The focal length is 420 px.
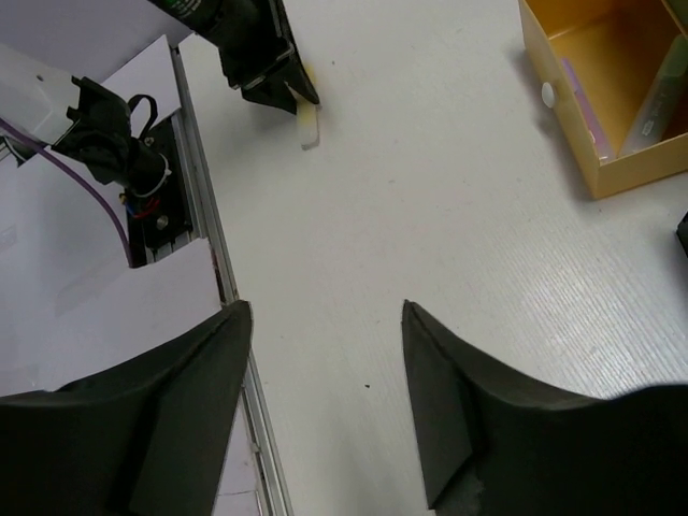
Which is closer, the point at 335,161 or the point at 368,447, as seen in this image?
the point at 368,447

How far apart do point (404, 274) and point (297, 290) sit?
11.5cm

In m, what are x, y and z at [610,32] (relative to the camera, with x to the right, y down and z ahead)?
(0.245, -0.214, 0.384)

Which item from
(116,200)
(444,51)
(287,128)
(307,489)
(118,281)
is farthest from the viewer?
(116,200)

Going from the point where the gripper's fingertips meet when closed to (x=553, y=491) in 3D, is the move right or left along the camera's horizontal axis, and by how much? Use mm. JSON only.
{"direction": "right", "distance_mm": 32}

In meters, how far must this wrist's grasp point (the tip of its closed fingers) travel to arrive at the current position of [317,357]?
0.26

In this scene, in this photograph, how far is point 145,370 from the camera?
3.35 inches

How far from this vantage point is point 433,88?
0.45m

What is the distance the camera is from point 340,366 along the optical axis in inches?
15.37

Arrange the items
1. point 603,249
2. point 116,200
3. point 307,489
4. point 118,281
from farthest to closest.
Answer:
point 116,200 > point 118,281 > point 307,489 > point 603,249

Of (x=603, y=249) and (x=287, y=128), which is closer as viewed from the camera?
(x=603, y=249)

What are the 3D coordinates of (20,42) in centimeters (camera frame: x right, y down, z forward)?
(-50.9, -34.9, 65.7)

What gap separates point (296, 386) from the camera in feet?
1.32

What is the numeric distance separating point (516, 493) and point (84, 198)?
0.75 meters

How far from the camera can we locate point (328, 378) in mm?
391

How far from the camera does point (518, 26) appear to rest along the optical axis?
43.2 cm

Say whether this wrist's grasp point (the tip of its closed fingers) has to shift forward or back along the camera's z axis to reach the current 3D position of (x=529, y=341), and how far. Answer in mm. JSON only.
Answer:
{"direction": "forward", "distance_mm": 182}

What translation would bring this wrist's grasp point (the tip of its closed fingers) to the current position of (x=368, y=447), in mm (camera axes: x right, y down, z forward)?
(26, 139, 206)

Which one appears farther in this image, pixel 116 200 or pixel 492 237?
pixel 116 200

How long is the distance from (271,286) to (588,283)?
297 mm

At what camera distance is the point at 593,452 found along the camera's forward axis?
0.04 m

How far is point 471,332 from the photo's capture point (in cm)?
35.2

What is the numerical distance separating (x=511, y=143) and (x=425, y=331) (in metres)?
0.34

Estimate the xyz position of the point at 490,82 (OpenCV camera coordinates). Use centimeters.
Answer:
(14.9, -18.5, 42.4)

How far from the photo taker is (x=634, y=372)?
0.975 feet

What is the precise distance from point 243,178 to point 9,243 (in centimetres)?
48.6

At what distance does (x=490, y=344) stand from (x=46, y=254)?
2.183 feet
